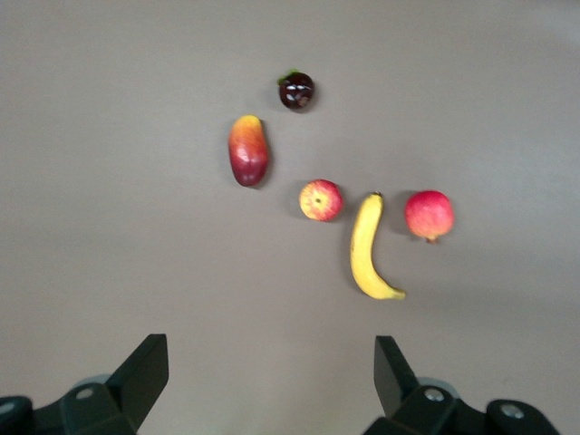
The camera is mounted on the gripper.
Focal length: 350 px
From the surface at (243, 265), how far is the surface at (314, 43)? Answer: 418 millimetres.
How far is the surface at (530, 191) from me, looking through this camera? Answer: 588 millimetres.
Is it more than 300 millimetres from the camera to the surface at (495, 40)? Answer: Yes.
